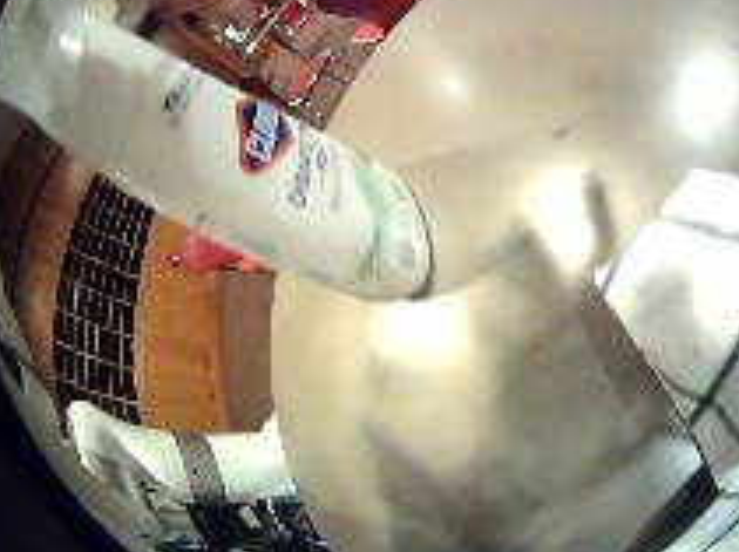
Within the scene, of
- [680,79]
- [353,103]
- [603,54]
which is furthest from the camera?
[353,103]

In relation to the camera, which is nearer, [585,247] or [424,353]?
[585,247]

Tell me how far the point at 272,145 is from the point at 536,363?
0.15 meters

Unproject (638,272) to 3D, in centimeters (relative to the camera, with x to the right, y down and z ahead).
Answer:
(9.3, 0.7, 6.5)

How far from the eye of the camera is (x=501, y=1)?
5.13 inches

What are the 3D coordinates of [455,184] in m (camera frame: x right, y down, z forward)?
(0.053, -0.056, 0.154)

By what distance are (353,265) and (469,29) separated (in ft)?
0.75

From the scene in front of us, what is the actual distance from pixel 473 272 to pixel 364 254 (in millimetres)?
61

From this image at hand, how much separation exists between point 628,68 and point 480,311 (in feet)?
0.56

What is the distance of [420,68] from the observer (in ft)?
0.63

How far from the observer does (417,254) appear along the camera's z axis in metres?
0.15

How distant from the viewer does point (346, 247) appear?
0.394 ft

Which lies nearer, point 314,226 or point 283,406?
point 314,226

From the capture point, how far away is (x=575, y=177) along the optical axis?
3.93 inches

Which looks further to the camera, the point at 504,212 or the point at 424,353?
the point at 424,353

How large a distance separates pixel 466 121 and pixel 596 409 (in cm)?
18.7

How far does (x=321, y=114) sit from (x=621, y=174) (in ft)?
7.87

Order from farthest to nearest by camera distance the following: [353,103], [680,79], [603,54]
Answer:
[353,103], [603,54], [680,79]

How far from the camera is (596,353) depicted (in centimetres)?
9.3

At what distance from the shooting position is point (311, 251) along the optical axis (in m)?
0.11

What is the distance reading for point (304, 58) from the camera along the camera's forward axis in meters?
2.50

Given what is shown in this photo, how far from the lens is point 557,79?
0.337 feet

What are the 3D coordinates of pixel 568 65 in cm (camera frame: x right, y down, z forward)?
(12.0, -12.6, 9.6)
